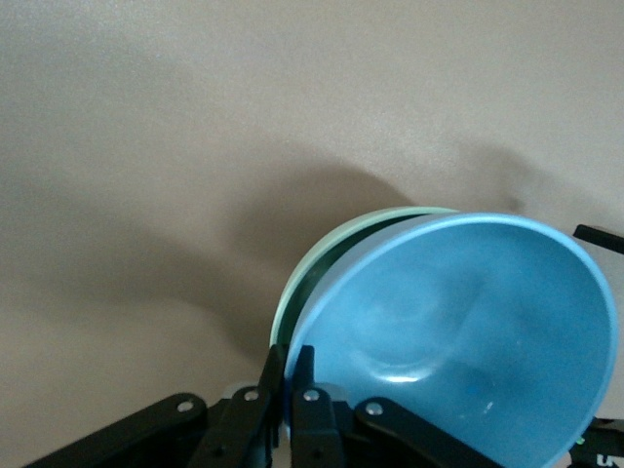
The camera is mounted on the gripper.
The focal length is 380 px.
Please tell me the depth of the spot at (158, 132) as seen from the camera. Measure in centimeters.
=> 18.5 cm.
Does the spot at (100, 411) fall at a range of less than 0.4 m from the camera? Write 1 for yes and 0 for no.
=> 1
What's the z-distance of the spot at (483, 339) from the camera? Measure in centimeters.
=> 18.9 cm.
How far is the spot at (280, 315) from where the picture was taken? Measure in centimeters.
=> 16.9 cm.
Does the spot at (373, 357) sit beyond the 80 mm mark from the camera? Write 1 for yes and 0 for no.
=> 1
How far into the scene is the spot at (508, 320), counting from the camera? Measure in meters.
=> 0.180 m.
